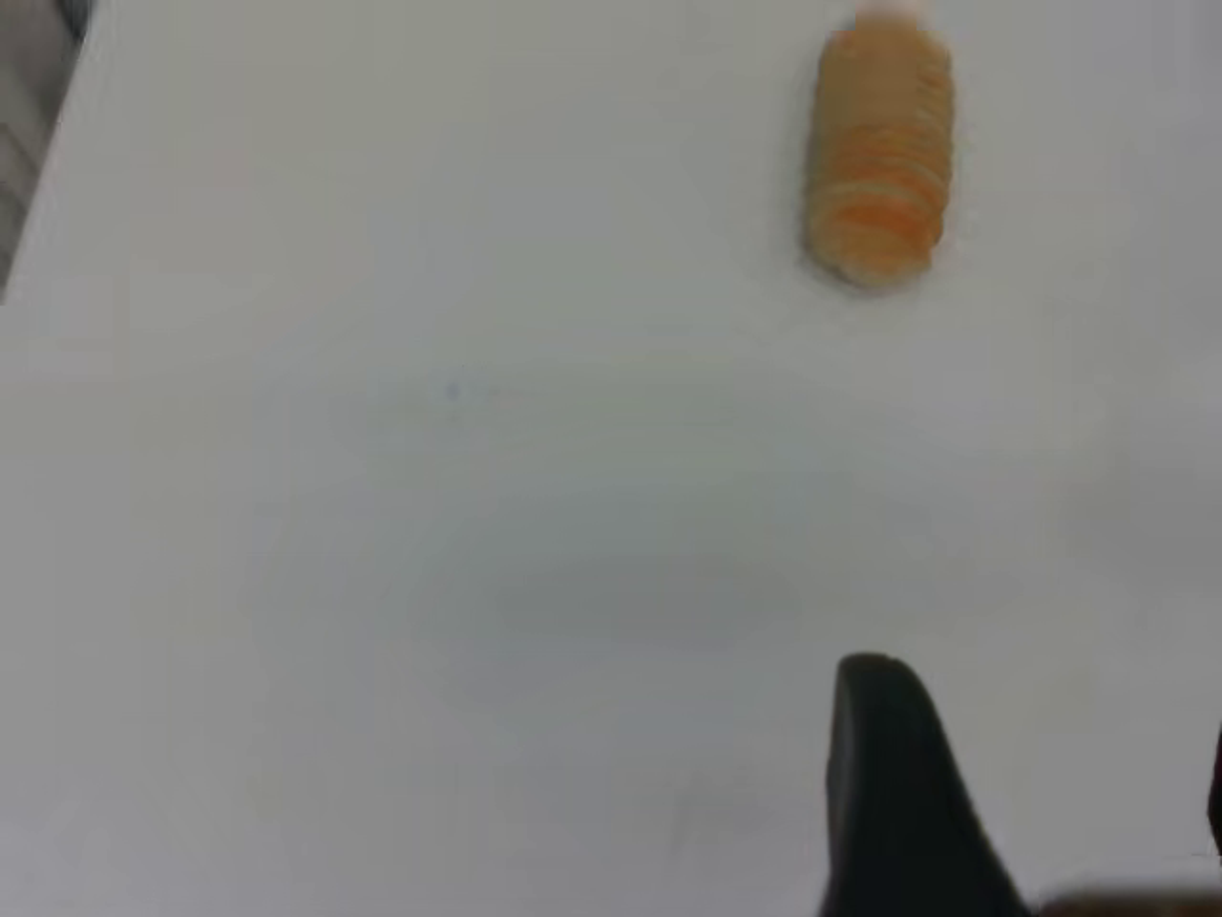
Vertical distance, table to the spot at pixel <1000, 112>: 0.0 inches
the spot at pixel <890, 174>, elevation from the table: 1.6 inches
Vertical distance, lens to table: 17.2 inches
